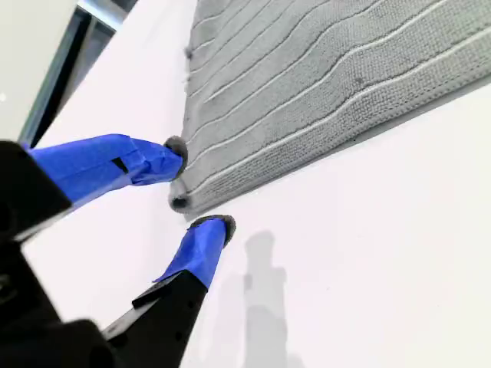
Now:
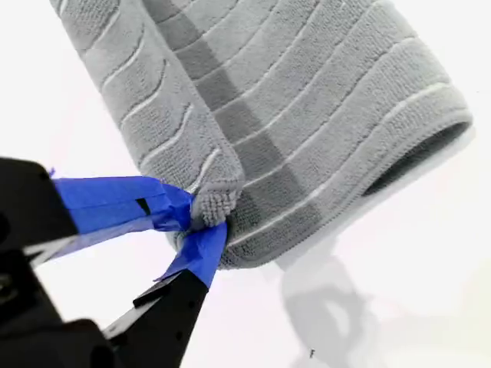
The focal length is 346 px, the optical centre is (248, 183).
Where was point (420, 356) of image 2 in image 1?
out of view
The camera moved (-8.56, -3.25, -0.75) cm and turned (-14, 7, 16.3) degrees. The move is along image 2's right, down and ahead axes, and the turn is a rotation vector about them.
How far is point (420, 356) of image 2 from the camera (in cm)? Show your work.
In image 1: out of view, so can't triangulate
Estimated depth ≈ 16.5 cm
